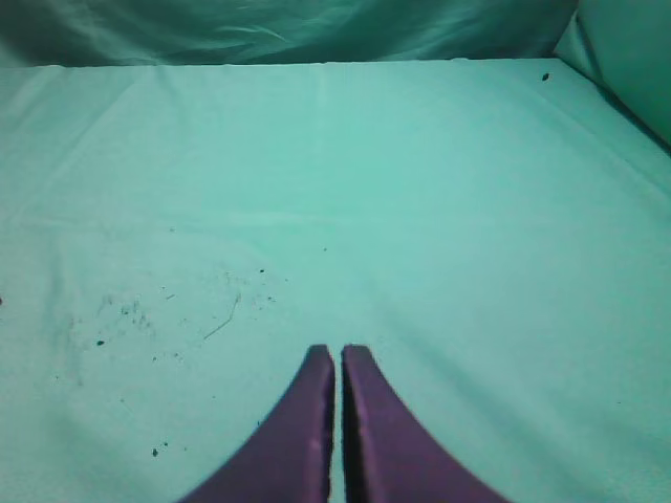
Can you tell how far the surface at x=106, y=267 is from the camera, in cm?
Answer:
34.1
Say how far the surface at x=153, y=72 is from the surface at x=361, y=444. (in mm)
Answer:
652
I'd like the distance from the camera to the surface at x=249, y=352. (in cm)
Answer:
28.1
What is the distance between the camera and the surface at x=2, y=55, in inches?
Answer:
26.9
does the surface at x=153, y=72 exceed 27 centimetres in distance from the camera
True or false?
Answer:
True
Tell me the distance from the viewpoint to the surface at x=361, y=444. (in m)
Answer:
0.077
